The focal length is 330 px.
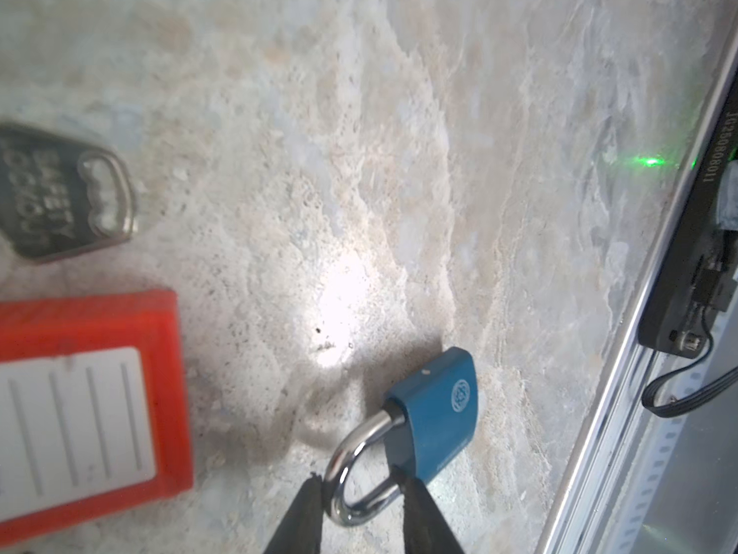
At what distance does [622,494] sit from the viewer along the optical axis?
23.0 centimetres

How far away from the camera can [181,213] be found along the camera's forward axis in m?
0.077

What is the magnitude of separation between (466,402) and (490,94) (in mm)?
96

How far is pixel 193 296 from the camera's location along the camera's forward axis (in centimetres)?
8.1

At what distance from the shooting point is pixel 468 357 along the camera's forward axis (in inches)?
4.53

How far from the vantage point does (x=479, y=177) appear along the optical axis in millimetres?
117

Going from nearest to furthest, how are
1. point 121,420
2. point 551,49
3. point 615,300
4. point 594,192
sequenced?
point 121,420
point 551,49
point 594,192
point 615,300

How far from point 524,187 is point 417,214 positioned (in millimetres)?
50

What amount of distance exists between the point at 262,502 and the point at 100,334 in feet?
0.240

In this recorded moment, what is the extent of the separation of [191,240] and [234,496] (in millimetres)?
71

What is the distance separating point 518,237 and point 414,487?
9.4cm

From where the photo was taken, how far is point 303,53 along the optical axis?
84 mm

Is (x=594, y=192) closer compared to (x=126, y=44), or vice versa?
(x=126, y=44)

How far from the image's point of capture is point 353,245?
0.099 m

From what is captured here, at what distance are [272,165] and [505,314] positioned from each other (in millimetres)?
105

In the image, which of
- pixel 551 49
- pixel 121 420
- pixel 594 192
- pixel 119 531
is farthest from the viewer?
pixel 594 192

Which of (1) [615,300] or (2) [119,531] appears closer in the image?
(2) [119,531]

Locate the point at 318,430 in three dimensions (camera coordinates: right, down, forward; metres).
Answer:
(-0.016, 0.047, 0.105)

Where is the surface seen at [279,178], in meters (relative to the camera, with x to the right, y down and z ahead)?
(-0.023, -0.023, 0.086)

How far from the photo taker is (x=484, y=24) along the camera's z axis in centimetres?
10.7

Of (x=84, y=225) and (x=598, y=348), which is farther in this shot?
(x=598, y=348)

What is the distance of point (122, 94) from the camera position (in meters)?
0.069

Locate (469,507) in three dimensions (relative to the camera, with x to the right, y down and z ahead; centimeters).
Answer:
(4.8, 10.4, 15.4)
